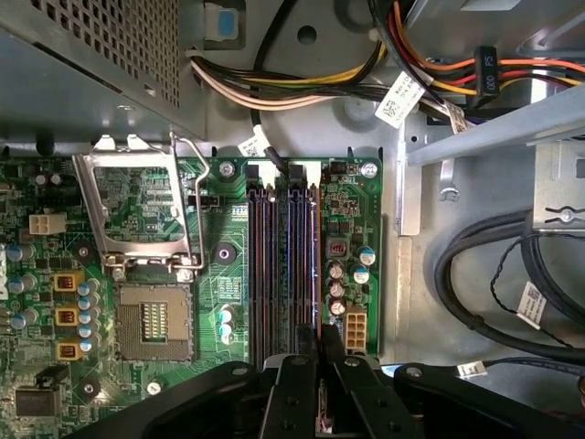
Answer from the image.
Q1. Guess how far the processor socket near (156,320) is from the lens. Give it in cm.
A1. About 19.1 centimetres from the camera.

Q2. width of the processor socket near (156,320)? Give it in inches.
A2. Just about 1.5 inches.

